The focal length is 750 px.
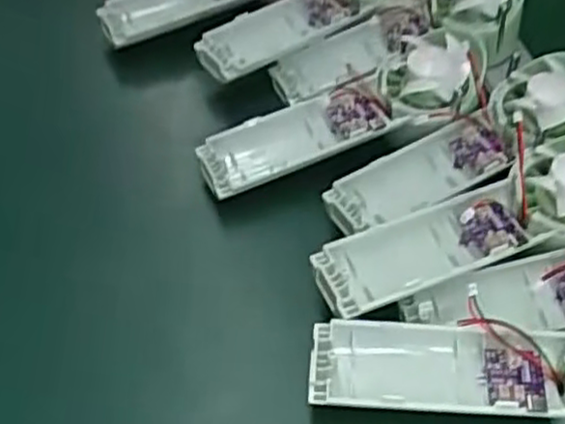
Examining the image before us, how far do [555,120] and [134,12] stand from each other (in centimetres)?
27.5

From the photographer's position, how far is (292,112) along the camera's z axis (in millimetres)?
455

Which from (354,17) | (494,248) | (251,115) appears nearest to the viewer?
(494,248)

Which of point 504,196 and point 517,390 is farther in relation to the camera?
point 504,196

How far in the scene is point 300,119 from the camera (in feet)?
1.488

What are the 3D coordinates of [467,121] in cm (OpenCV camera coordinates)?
(10.5, -5.2, 42.5)

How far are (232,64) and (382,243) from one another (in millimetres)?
151

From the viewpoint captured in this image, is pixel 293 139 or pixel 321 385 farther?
pixel 293 139

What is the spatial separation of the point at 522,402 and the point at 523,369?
0.017 meters

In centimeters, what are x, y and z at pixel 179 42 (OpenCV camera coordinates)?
(-6.7, -11.1, 50.0)

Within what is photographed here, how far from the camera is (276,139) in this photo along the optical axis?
45.5 centimetres

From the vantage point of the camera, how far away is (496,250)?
37.1 cm

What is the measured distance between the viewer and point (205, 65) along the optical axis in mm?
492

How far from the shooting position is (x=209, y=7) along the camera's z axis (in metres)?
0.506

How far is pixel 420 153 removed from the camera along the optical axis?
1.399 ft

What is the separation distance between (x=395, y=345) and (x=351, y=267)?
49 mm

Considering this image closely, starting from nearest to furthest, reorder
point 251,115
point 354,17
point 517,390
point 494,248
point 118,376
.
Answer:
point 517,390 → point 494,248 → point 251,115 → point 354,17 → point 118,376

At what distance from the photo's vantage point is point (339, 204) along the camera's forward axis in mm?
403

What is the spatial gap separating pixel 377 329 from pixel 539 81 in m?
0.182

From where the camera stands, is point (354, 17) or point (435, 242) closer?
point (435, 242)

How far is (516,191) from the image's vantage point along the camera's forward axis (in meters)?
0.396

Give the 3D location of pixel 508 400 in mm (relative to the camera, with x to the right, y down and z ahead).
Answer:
(98, 82, 322)

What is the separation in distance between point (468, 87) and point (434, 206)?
0.273 ft
